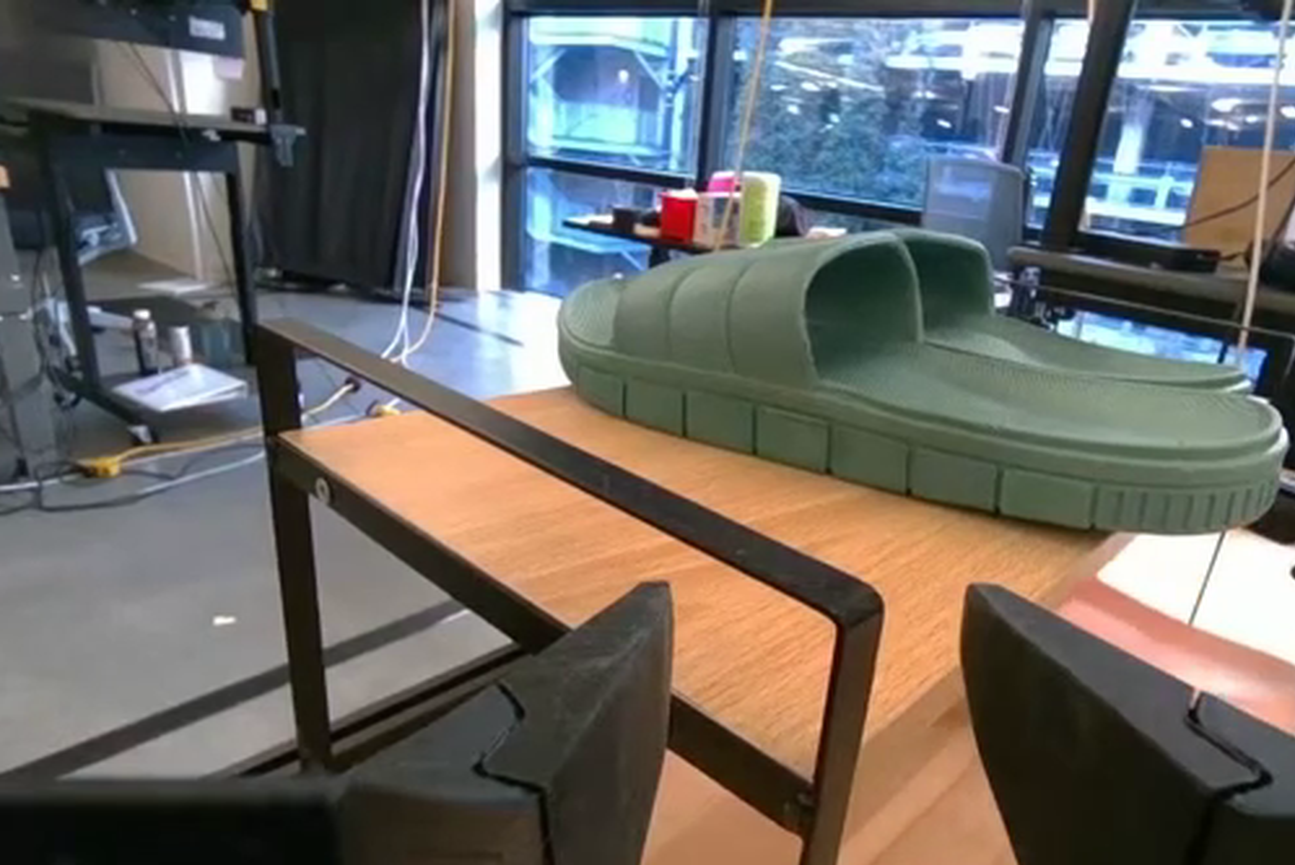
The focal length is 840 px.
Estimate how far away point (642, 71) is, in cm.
413.5
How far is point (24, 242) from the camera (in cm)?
255.0
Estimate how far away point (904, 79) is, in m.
3.441
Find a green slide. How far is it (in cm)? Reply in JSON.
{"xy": [753, 351], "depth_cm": 23.2}
